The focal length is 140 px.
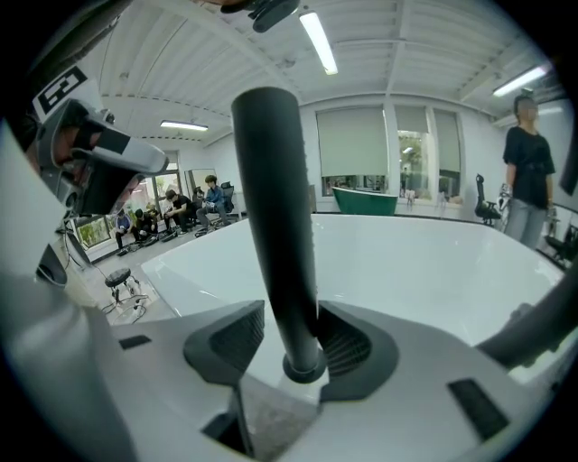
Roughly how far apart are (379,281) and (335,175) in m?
2.881

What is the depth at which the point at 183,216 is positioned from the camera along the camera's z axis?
8.665 feet

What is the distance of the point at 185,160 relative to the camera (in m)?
3.304

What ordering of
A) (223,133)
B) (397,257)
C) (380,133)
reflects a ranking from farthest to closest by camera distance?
1. (223,133)
2. (380,133)
3. (397,257)

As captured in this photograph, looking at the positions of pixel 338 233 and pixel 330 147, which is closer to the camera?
pixel 338 233

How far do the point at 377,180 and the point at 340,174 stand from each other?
2.743 feet

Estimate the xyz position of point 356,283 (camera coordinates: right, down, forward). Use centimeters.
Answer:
(30.2, 23.8, 57.8)

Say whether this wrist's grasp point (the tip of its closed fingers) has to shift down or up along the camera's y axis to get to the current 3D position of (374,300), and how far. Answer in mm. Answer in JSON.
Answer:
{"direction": "down", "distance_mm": 261}

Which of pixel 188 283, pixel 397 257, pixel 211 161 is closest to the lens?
pixel 188 283

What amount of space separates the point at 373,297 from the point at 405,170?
121.06 inches

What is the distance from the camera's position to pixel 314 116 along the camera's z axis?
2.512 meters

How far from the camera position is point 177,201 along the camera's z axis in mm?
2513

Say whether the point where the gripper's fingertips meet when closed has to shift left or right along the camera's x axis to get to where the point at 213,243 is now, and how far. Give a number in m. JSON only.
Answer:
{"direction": "left", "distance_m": 0.308}

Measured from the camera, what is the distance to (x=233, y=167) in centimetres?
369.8

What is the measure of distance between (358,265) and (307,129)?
10.909 ft

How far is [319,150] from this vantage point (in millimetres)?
2796

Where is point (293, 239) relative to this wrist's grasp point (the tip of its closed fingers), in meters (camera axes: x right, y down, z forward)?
(0.008, -0.050, -0.052)

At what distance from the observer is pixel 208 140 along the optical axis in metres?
3.472

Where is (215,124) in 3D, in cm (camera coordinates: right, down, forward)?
(-209.7, -298.4, 286.6)

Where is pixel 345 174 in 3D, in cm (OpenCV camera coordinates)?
(121.6, -131.8, 280.3)

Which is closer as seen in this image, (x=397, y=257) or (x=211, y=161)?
(x=397, y=257)

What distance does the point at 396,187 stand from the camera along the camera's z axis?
2.357m

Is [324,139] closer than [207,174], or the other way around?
[324,139]

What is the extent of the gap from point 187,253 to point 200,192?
11.897 feet

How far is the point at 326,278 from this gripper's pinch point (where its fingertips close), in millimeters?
582

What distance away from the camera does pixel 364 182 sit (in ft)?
8.922

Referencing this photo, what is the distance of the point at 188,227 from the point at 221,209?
110.7cm
